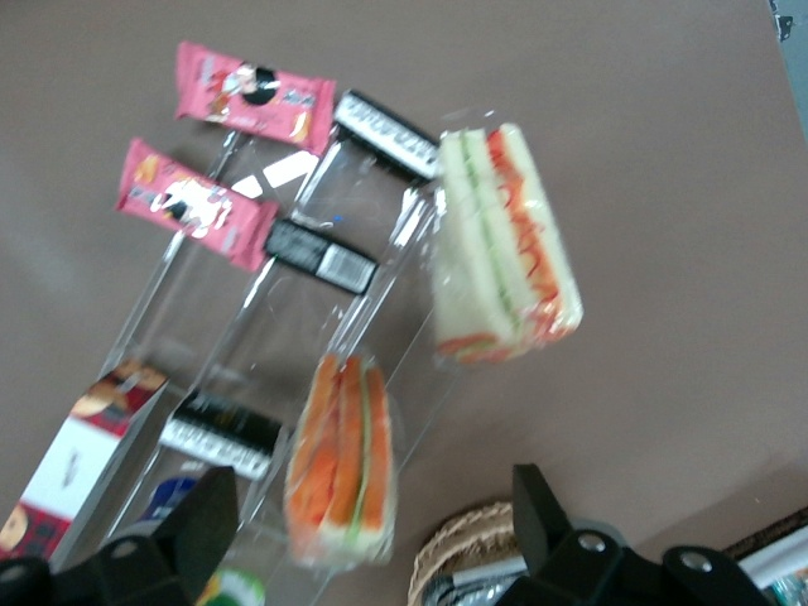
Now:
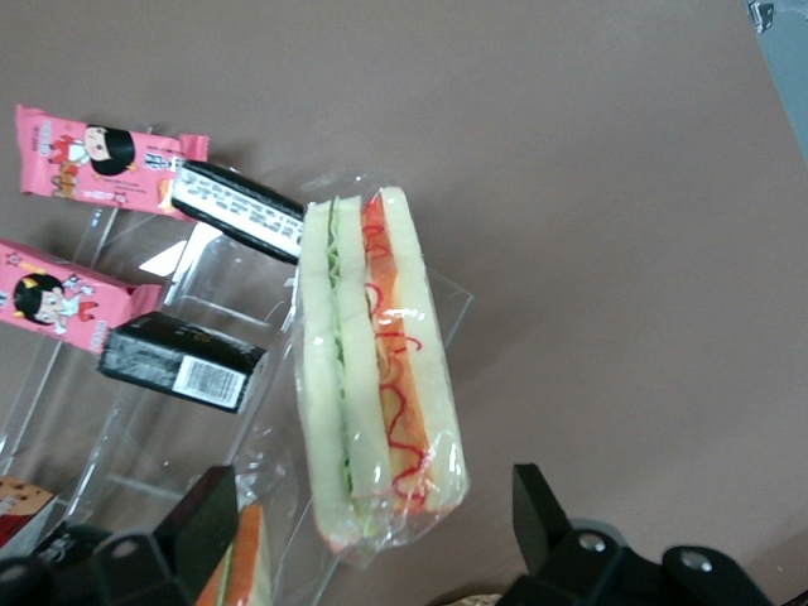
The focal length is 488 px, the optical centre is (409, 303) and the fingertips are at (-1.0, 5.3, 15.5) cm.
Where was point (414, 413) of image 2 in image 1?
[546, 268]
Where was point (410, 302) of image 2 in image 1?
[535, 199]
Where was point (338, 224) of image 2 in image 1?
[471, 146]
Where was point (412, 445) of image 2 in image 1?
[546, 286]
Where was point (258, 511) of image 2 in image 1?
[379, 374]
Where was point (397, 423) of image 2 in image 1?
[534, 273]
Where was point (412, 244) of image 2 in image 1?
[530, 162]
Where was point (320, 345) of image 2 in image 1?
[471, 222]
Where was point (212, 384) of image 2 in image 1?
[348, 271]
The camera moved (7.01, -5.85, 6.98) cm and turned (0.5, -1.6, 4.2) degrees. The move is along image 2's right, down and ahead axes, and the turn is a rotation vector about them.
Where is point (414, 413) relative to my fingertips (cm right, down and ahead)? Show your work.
In image 1: (546, 268)
Lens distortion: small
Without the rotation = (546, 268) rotated by (-0.5, 1.6, -4.2) degrees = (558, 261)
Parallax in y = 261 − 413 = -152 px
Pixels from centre = 261 − 303 = -42 px
Depth = (focal length × move down − pixels from centre × move ahead) / parallax = (488 × (-5.85) − (-42) × 6.98) / (-152) = (-2854.8 − (-293.16)) / (-152) = -2561.64 / (-152) = 16.9 cm
Right of the camera = (x − centre x) × depth / focal length = (414 − 409) × 16.9 / 488 = 0.2 cm
Down from the camera = (y − centre y) × depth / focal length = (413 − 303) × 16.9 / 488 = 3.8 cm
Offset = (right, down, depth) − fingertips = (0.2, 3.8, 16.9) − (-1.0, 5.3, 15.5) = (1.2, -1.5, 1.4) cm
Between the fingers? no
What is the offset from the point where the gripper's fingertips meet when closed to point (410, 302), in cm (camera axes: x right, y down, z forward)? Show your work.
In image 1: (535, 199)
Lens distortion: small
Without the rotation = (535, 199) rotated by (-0.5, 1.6, -4.2) degrees = (542, 193)
Parallax in x = 542 − 410 = 132 px
Pixels from centre = 542 − 409 = 133 px
Depth = (focal length × move right − pixels from centre × move ahead) / parallax = (488 × 7.01 − 133 × 6.98) / 132 = (3420.88 − 928.34) / 132 = 2492.54 / 132 = 18.9 cm
Right of the camera = (x − centre x) × depth / focal length = (410 − 409) × 18.9 / 488 = 0.0 cm
Down from the camera = (y − centre y) × depth / focal length = (302 − 303) × 18.9 / 488 = 0.0 cm
Offset = (right, down, depth) − fingertips = (0.0, 0.0, 18.9) − (-1.0, 5.3, 15.5) = (1.0, -5.3, 3.4) cm
Between the fingers? no
